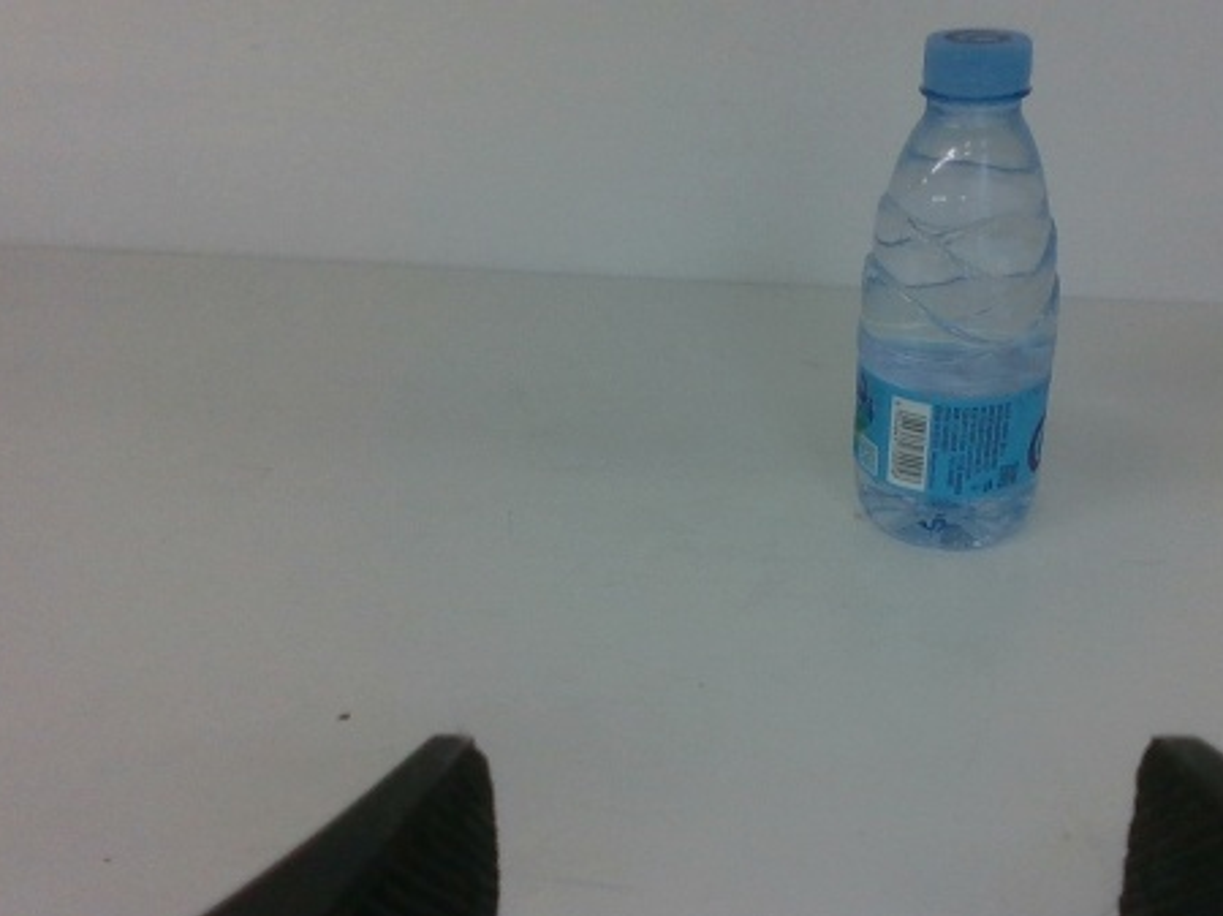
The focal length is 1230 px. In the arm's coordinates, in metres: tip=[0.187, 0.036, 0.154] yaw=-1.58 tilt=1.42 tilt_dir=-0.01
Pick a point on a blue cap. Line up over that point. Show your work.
Blue cap: pixel (974, 55)
Where the gripper would land: below the picture
Offset right in the picture ~ 0.054 m
Offset up in the picture ~ 0.275 m
Picture right, in the arm's axes = (cos(yaw), sin(yaw)) = (cos(-1.58), sin(-1.58)) = (-0.009, -1.000)
Picture up, in the arm's axes = (-sin(yaw), cos(yaw)) = (1.000, -0.009)
Move = offset right * picture right + offset up * picture up = 0.054 * (-0.009, -1.000) + 0.275 * (1.000, -0.009) = (0.275, -0.056) m
Target = tip + move = (0.187, 0.036) + (0.275, -0.056) = (0.462, -0.020) m
Distance to move = sqrt(0.275**2 + (-0.056)**2) = 0.281 m
Lined up already (within 0.02 m)? 0.281 >= 0.02, so no
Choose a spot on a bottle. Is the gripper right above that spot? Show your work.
Bottle: pixel (960, 286)
Where the gripper would land: below the picture
Offset right in the picture ~ 0.056 m
Offset up in the picture ~ 0.270 m
Picture right, in the arm's axes = (cos(yaw), sin(yaw)) = (cos(-1.58), sin(-1.58)) = (-0.009, -1.000)
Picture up, in the arm's axes = (-sin(yaw), cos(yaw)) = (1.000, -0.009)
Move = offset right * picture right + offset up * picture up = 0.056 * (-0.009, -1.000) + 0.270 * (1.000, -0.009) = (0.269, -0.058) m
Target = tip + move = (0.187, 0.036) + (0.269, -0.058) = (0.456, -0.022) m
Distance to move = sqrt(0.269**2 + (-0.058)**2) = 0.275 m
Lined up (within 0.02 m)? 0.275 >= 0.02, so no
